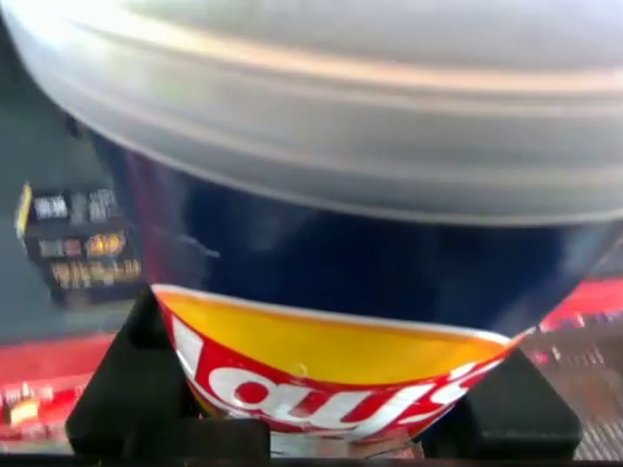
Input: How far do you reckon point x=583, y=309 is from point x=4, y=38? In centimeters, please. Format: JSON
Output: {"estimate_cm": 60.3}
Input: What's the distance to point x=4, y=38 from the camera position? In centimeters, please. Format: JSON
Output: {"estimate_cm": 35.2}
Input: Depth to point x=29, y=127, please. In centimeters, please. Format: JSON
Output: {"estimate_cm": 41.3}
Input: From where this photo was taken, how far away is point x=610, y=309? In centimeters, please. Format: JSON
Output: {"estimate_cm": 44.6}
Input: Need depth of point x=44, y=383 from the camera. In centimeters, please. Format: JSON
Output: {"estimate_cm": 29.4}
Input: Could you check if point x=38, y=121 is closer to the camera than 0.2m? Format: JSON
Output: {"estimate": false}
